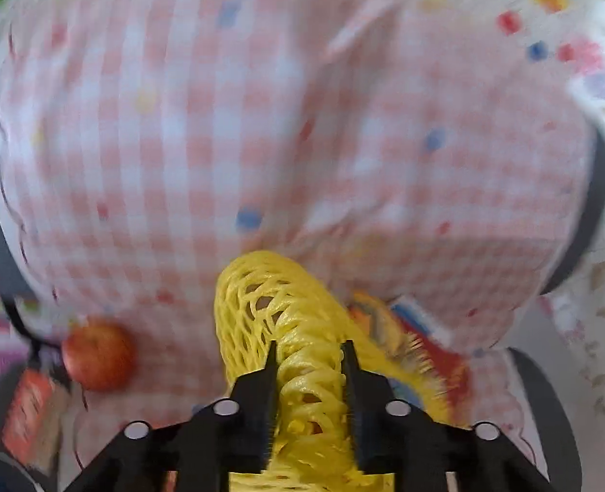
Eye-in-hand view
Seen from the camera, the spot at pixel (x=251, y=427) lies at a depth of 3in.
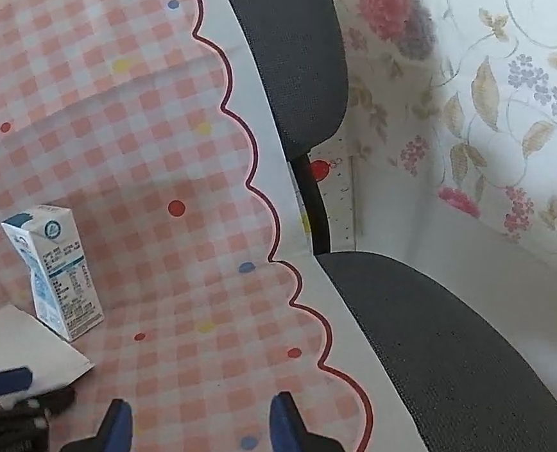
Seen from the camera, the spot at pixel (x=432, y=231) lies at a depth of 23in.
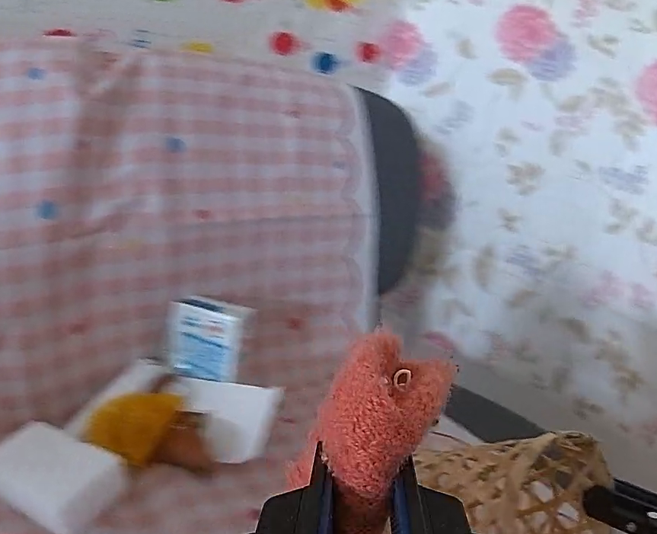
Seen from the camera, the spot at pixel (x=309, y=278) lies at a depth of 21in.
